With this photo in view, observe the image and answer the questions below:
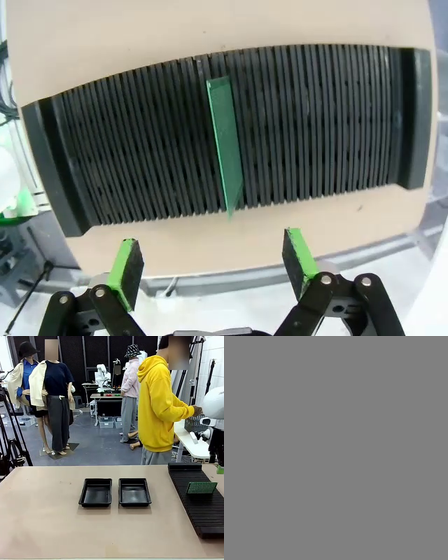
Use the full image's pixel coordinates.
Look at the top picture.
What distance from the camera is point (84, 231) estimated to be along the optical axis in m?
0.288

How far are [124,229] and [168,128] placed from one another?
166mm

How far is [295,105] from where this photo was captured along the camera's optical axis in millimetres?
255

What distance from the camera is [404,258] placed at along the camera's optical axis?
144.1 centimetres

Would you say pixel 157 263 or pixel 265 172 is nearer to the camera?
pixel 265 172

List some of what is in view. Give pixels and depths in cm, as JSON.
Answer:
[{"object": "thin green strip", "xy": [225, 150], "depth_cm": 21.8}]

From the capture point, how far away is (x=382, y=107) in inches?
9.92

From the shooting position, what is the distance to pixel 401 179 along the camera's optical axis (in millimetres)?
274

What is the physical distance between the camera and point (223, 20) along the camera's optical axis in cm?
23.8

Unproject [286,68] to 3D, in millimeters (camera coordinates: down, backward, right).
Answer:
(-107, -240, 62)

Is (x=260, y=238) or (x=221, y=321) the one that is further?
(x=221, y=321)

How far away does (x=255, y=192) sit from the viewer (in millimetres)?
292

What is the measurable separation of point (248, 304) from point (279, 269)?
34.4cm

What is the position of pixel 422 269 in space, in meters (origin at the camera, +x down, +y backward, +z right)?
(0.670, -1.288, 1.373)

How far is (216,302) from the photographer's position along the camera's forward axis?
1512 mm

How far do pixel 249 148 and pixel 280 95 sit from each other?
6.6 cm

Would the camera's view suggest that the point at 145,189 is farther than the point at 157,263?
No

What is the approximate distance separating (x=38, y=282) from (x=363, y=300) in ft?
8.064
